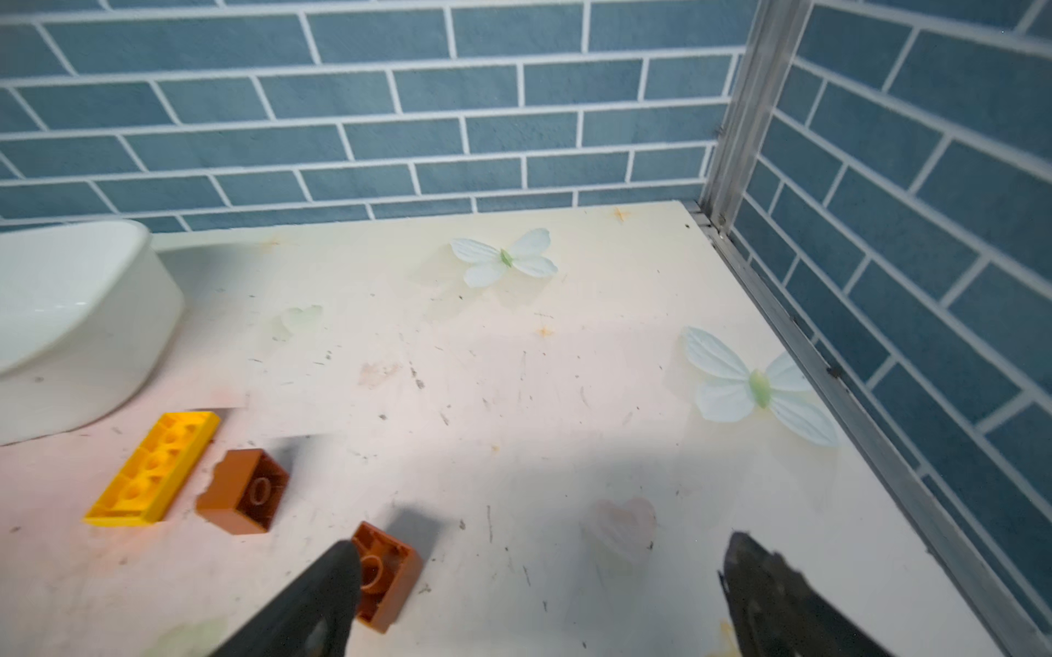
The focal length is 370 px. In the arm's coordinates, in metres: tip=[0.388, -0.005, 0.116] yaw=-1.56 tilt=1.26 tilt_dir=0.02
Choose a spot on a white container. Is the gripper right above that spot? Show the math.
White container: pixel (118, 316)
Where the gripper would land: (537, 639)
Offset right in the picture ≈ -0.285 m
Offset up in the picture ≈ 0.163 m
Picture right, in the arm's axes = (cos(yaw), sin(yaw)) = (cos(-1.56), sin(-1.56)) = (0.011, -1.000)
Picture up, in the arm's axes = (-sin(yaw), cos(yaw)) = (1.000, 0.011)
Move = offset right * picture right + offset up * picture up = -0.285 * (0.011, -1.000) + 0.163 * (1.000, 0.011) = (0.160, 0.287) m
Goal = tip + move = (0.388, -0.005) + (0.160, 0.287) = (0.548, 0.282) m
Distance to move = sqrt(0.160^2 + 0.287^2) = 0.329 m
Lined up (within 0.02 m)? 0.329 >= 0.02, so no
